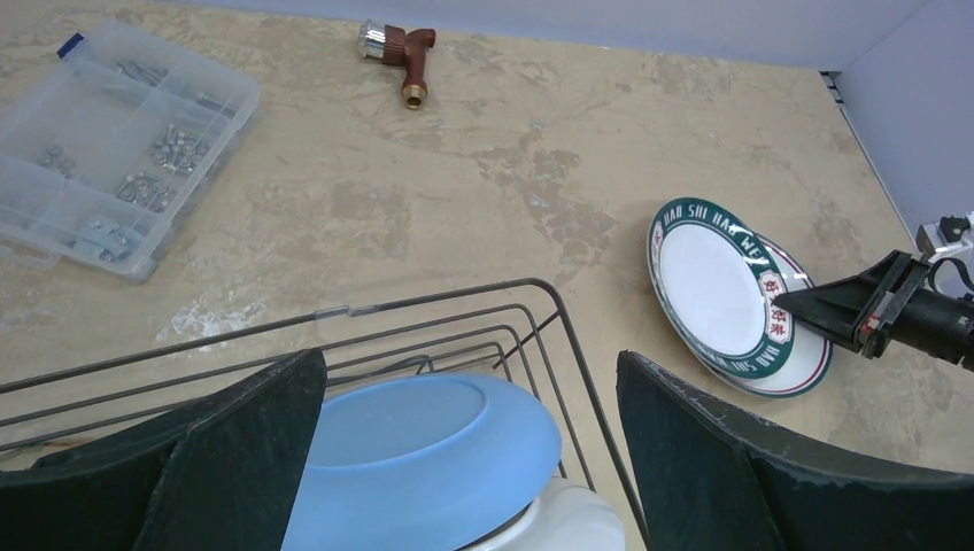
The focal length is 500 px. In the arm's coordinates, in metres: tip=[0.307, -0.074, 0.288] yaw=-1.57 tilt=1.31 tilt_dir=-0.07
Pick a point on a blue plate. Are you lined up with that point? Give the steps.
Blue plate: at (434, 454)
Spot straight below the gripper: (408, 431)
Offset right in the picture ~ 0.011 m
Offset up in the picture ~ -0.014 m
Picture right, in the arm's axes = (cos(yaw), sin(yaw)) = (cos(-1.57), sin(-1.57)) = (0.001, -1.000)
Picture up, in the arm's axes = (-sin(yaw), cos(yaw)) = (1.000, 0.001)
Move = offset right * picture right + offset up * picture up = 0.011 * (0.001, -1.000) + (-0.014) * (1.000, 0.001) = (-0.014, -0.011) m
Goal = tip + move = (0.307, -0.074) + (-0.014, -0.011) = (0.293, -0.085) m
Length of the move = sqrt((-0.014)**2 + (-0.011)**2) = 0.018 m
Lined up (within 0.02 m)? 0.018 < 0.02, so yes
